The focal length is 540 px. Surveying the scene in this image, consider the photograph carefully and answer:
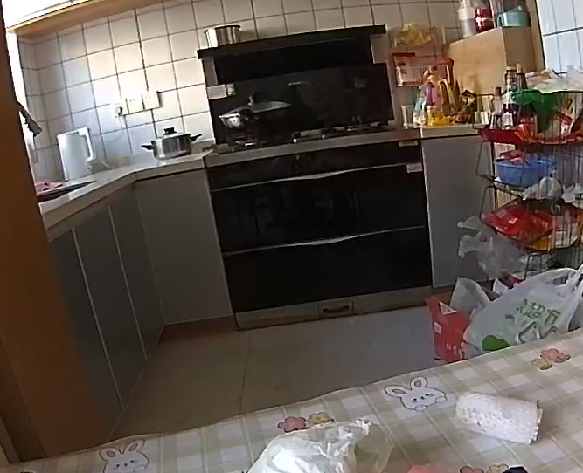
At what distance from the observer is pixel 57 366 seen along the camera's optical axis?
3.486ft

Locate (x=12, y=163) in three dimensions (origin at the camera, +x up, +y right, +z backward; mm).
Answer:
(170, -576, -1014)

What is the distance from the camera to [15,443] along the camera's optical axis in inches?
35.97

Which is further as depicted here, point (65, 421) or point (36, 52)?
point (36, 52)

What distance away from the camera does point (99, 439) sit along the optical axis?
1178 millimetres

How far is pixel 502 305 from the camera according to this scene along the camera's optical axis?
160.8 cm

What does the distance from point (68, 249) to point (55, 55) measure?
1685mm

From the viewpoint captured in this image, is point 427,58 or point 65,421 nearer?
point 65,421

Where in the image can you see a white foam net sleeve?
(497, 416)

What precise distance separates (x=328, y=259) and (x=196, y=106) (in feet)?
3.543

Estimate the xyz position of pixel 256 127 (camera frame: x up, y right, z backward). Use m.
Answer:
(0.478, -0.149, -2.321)

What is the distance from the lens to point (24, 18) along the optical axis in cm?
226.3

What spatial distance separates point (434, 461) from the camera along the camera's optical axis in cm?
63.0

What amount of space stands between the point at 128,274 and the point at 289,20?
5.100 feet

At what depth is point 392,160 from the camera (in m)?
2.240

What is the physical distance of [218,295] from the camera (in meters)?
2.367

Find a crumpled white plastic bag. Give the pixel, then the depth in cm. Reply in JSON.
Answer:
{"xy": [310, 472], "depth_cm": 48.8}

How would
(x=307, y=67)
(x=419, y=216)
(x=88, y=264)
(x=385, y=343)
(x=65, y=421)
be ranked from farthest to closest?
(x=307, y=67) → (x=419, y=216) → (x=385, y=343) → (x=88, y=264) → (x=65, y=421)

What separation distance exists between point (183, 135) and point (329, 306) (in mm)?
1109
